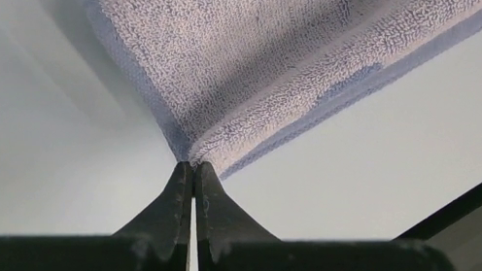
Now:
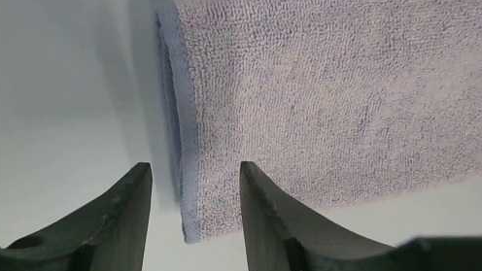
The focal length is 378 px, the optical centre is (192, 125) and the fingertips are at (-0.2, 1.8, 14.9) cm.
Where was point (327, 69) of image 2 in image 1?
out of view
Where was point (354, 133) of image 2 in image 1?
[337, 15]
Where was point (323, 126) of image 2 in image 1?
[298, 22]
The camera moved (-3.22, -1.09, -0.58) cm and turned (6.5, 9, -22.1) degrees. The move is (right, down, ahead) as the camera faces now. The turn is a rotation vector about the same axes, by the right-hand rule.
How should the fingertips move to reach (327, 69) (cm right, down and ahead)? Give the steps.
Same point in image 1: out of view, so can't triangulate
Depth by eye ≈ 16.6 cm
Right of the camera = (x - centre x) × depth / focal length = (327 - 192) × 16.6 / 378 = 5.9 cm
Down from the camera = (y - centre y) × depth / focal length = (69 - 125) × 16.6 / 378 = -2.5 cm
Offset = (right, down, depth) - fingertips = (5.9, -2.5, 16.6) - (-0.2, 1.8, 14.9) = (6.1, -4.3, 1.7) cm
Between the fingers? no
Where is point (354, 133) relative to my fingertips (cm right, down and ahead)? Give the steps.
Same point in image 1: (337, 15)
Lens distortion: small
Corrected for the turn = (337, 15) rotated by (-6.5, -9, 22.1) degrees = (292, 111)
Parallax in x = 292 - 354 = -62 px
Pixels from centre = 292 - 192 = 100 px
Depth = (focal length × move right - pixels from centre × move ahead) / parallax = (378 × (-3.22) - 100 × (-0.58)) / (-62) = (-1217.16 - (-58)) / (-62) = -1159.16 / (-62) = 18.7 cm
Right of the camera = (x - centre x) × depth / focal length = (354 - 192) × 18.7 / 378 = 8.0 cm
Down from the camera = (y - centre y) × depth / focal length = (133 - 125) × 18.7 / 378 = 0.4 cm
Offset = (right, down, depth) - fingertips = (8.0, 0.4, 18.7) - (-0.2, 1.8, 14.9) = (8.2, -1.4, 3.8) cm
Between the fingers? no
